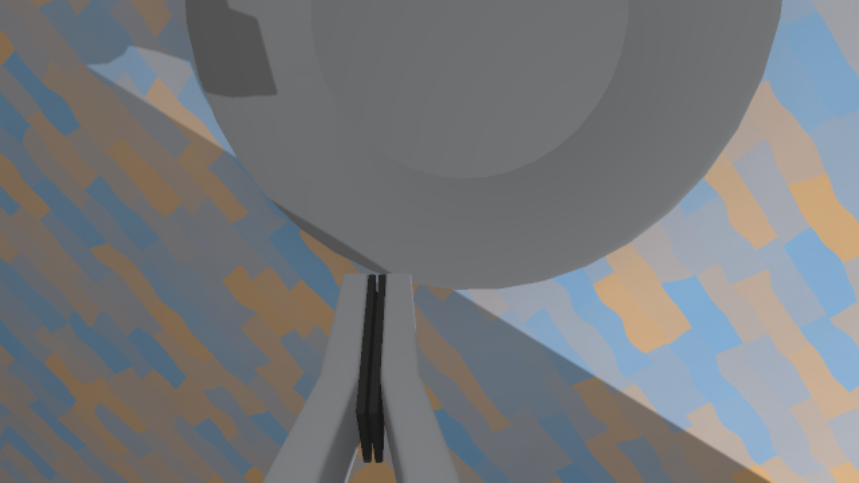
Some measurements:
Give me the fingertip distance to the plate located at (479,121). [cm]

about 10 cm

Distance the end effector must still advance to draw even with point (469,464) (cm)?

about 4 cm

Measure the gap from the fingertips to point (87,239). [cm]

about 21 cm

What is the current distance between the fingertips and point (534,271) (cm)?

about 10 cm

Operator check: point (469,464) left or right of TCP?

right

